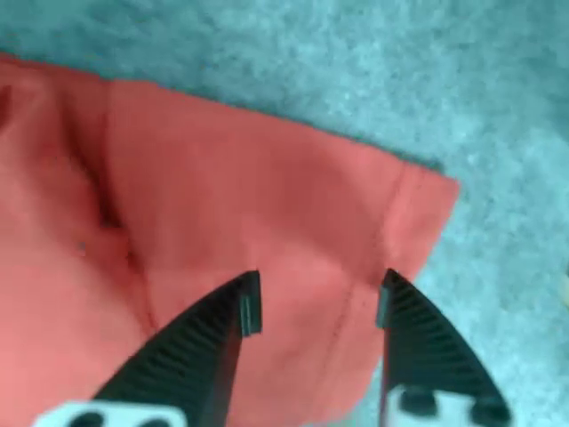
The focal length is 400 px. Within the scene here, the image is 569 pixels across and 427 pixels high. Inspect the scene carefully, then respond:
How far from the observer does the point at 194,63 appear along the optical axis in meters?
0.11

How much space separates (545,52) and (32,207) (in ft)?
0.44

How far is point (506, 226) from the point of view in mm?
130

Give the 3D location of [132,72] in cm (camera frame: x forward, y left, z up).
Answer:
(10.8, 4.0, 3.8)

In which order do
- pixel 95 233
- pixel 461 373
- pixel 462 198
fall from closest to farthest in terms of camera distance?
pixel 461 373 < pixel 95 233 < pixel 462 198

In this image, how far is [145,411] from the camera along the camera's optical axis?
0.07 meters

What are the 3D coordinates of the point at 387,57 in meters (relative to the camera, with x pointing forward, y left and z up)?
(0.108, -0.028, 0.042)

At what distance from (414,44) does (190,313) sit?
0.09 metres

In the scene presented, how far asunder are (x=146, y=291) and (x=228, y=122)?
60mm

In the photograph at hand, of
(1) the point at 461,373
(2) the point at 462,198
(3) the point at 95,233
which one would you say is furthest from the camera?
(2) the point at 462,198

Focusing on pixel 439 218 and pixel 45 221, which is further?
pixel 439 218

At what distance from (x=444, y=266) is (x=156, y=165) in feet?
0.32

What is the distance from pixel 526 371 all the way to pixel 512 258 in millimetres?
56

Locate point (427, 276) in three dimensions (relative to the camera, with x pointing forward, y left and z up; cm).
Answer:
(13.8, -4.9, -2.1)

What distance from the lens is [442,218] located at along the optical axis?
0.407 ft

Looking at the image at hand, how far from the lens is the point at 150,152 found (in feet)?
0.36

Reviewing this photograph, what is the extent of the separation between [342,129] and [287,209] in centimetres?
2.9

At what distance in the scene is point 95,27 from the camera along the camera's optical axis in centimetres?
10.3

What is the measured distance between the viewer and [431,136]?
0.12 m

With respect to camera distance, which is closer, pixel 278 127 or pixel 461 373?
pixel 461 373

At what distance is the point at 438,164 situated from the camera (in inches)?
4.74

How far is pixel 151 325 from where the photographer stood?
0.13m

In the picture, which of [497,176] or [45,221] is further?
[497,176]
